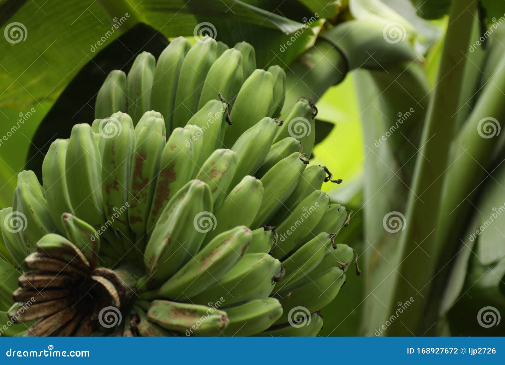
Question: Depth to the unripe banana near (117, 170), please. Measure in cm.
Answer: 60.9 cm

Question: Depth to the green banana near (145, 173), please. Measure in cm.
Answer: 60.4 cm

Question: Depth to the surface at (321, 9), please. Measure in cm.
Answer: 82.2 cm

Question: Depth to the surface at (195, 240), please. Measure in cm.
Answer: 58.1 cm

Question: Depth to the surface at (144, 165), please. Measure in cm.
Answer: 60.2 cm

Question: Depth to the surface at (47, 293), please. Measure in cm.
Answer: 55.5 cm

